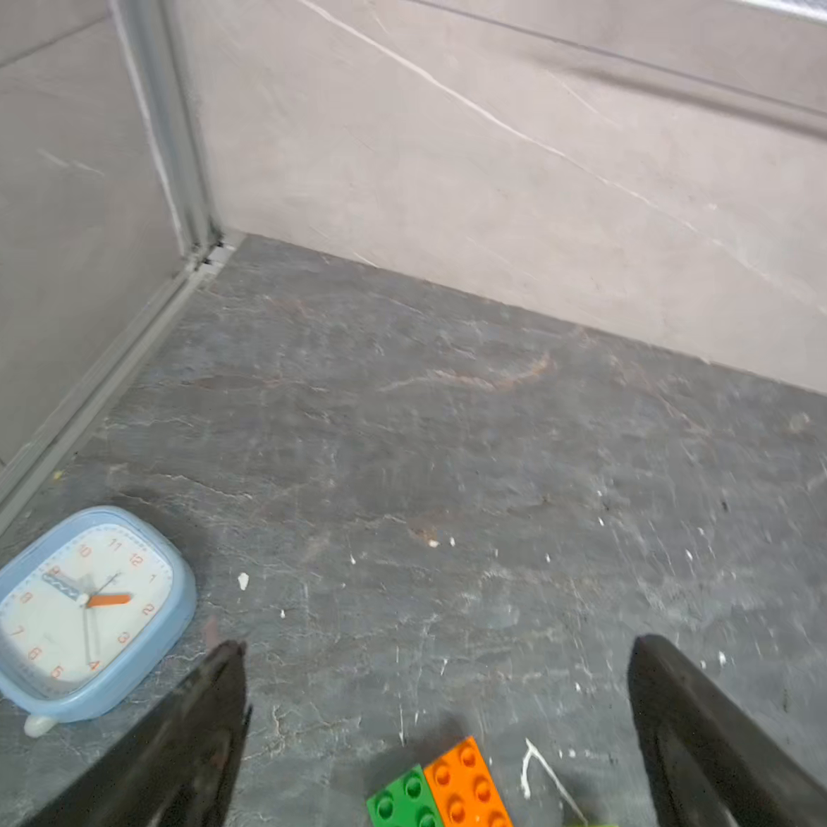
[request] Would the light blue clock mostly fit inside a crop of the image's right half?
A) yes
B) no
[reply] B
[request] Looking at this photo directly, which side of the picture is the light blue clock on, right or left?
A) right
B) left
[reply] B
